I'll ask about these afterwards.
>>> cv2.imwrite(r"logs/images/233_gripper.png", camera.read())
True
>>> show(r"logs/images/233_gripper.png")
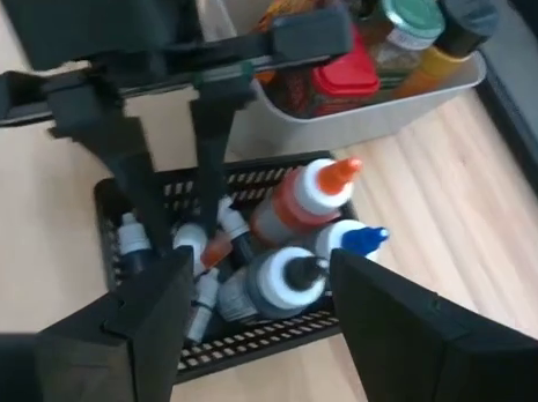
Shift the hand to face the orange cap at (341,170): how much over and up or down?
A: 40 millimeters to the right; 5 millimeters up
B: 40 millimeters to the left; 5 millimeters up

A

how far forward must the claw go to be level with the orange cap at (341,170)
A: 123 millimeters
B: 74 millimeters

B

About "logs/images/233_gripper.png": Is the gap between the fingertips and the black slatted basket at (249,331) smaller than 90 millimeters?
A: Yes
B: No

B

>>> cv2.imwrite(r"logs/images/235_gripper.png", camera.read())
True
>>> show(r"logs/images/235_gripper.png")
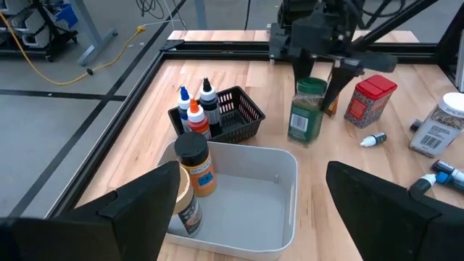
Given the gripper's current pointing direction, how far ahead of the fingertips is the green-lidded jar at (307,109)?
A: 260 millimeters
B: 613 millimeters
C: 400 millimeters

A

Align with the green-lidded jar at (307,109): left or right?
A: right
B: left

A

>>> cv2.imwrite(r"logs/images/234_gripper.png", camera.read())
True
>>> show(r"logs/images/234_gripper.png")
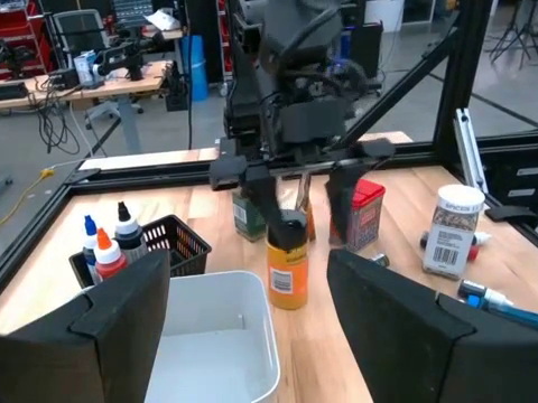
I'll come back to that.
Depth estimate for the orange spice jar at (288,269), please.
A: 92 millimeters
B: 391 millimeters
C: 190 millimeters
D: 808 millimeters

B

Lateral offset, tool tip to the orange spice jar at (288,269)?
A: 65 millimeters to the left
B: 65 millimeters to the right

B

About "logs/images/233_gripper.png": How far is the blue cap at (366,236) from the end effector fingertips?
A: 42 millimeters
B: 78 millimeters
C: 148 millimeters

B

